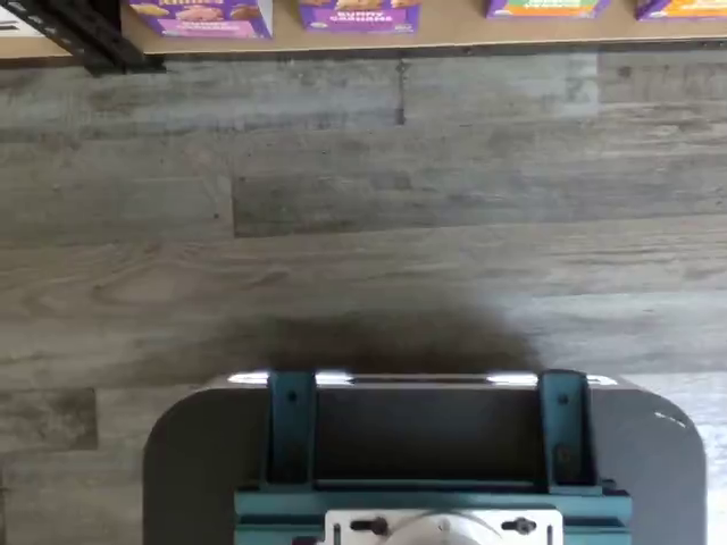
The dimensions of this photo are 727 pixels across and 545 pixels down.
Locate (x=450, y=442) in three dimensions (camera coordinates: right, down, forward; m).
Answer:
(0.069, 0.140, 0.609)

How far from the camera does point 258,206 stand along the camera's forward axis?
3.083ft

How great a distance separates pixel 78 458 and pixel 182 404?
431 millimetres

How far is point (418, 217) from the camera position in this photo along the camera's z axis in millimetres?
937

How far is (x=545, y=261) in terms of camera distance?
36.88 inches

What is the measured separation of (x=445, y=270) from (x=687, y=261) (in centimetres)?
32.8

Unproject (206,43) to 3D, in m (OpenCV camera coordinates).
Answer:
(-0.209, -0.302, 0.862)

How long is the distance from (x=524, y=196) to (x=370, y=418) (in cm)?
45.4

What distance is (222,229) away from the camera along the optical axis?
94.1 centimetres

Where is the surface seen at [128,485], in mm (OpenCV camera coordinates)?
(-336, 276, 949)

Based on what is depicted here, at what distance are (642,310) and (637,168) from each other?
193mm

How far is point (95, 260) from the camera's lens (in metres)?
0.944

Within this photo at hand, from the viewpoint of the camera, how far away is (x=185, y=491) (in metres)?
0.614

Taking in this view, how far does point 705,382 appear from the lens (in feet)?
3.079

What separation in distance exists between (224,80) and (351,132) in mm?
187

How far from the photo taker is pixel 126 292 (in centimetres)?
94.5

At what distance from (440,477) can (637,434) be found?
18.1 cm

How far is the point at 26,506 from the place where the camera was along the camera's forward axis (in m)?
0.951
